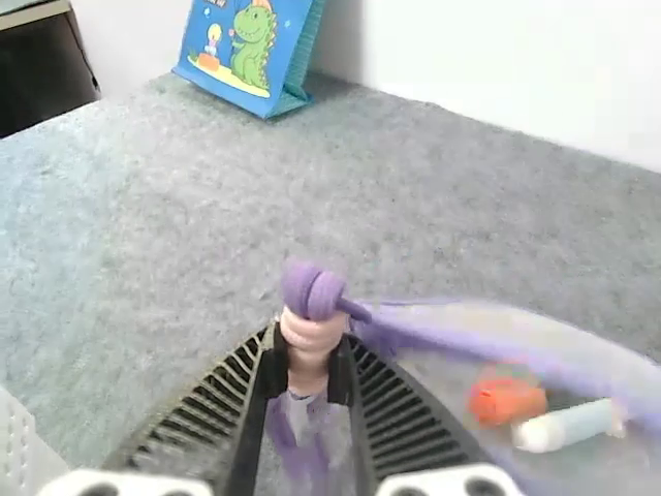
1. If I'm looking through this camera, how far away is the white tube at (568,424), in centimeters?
23.9 cm
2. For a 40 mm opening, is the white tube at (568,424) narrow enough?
yes
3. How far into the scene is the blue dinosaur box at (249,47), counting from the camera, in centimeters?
55.6 cm
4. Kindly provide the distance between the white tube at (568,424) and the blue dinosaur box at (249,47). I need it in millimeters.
510 mm
